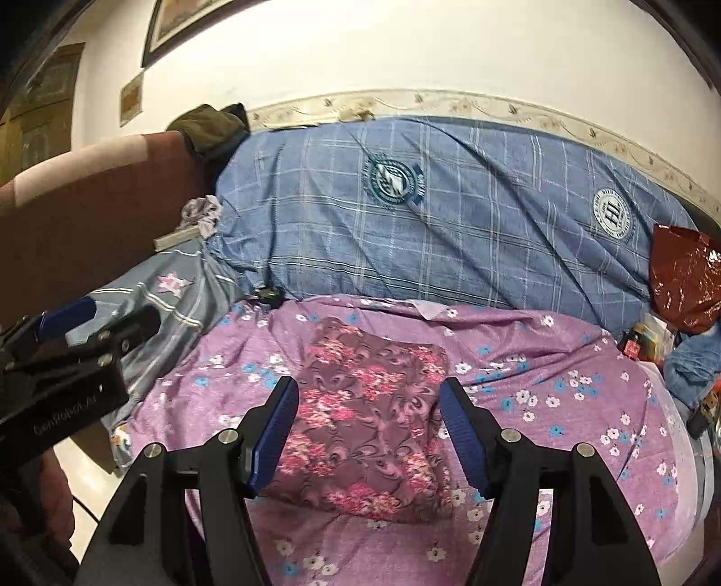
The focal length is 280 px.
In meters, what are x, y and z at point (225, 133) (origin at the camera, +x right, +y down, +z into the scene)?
(-0.451, -0.562, 0.676)

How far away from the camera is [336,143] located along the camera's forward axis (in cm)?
56.4

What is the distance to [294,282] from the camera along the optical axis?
2.096 feet

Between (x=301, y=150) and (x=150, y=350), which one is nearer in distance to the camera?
(x=150, y=350)

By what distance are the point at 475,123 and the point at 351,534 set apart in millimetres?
801

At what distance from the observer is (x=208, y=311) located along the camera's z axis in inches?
20.64

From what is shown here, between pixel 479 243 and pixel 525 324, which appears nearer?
pixel 525 324

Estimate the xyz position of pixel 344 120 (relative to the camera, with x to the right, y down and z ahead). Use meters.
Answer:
(-0.055, -0.496, 0.607)

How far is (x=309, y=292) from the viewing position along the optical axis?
0.64m

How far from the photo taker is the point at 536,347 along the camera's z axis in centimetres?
41.7

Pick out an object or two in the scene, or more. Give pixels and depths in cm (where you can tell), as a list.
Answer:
- bulky blue checked quilt [451,217]: 52.5 cm
- purple flowered sheet [563,406]: 32.6 cm
- white wall [406,54]
- crumpled red plastic bag [685,284]
- folded floral garment [370,419]

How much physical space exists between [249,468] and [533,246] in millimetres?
590

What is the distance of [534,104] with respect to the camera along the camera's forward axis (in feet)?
1.78

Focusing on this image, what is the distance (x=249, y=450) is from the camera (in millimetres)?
66

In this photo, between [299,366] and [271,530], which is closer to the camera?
[271,530]

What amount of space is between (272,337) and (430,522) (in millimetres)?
399

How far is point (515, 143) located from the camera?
0.47 meters

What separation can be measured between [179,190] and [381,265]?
642 mm
